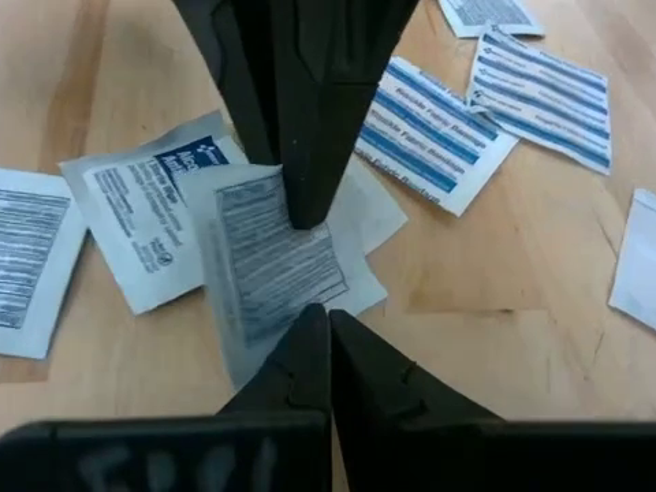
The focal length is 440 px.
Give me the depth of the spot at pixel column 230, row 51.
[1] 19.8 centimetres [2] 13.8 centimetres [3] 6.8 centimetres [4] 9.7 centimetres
4
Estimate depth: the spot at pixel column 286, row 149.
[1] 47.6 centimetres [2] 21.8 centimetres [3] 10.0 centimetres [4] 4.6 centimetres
3
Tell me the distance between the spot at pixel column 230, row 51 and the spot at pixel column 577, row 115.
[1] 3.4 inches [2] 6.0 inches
2
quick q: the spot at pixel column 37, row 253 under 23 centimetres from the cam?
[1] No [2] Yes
2
